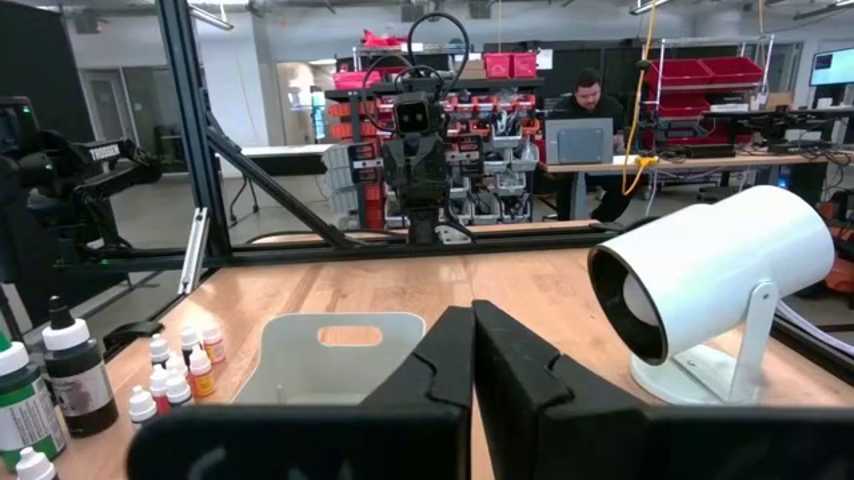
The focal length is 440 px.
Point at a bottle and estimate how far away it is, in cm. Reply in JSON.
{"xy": [75, 367], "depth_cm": 34.3}
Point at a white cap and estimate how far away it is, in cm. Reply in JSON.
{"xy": [34, 459], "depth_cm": 28.3}
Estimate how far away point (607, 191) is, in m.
2.569
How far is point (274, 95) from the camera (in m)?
4.480
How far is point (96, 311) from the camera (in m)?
2.501
